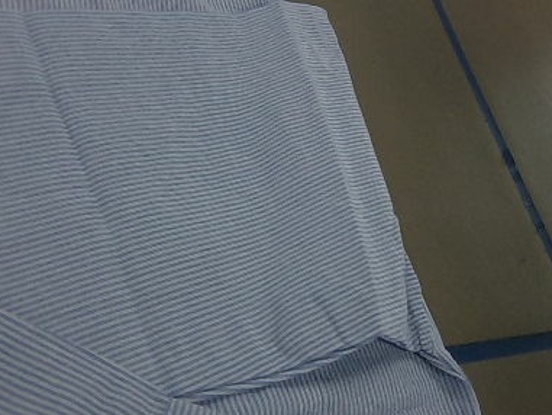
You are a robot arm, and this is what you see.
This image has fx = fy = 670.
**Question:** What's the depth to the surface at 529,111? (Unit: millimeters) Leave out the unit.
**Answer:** 513

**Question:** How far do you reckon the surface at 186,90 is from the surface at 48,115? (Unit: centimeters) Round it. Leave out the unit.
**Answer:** 7

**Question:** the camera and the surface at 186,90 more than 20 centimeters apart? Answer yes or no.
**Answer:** Yes.

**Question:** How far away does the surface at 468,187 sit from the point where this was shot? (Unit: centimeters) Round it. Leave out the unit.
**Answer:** 42

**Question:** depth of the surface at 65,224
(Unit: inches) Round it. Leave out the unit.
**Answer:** 10

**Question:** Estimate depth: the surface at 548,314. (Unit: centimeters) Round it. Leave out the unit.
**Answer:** 39

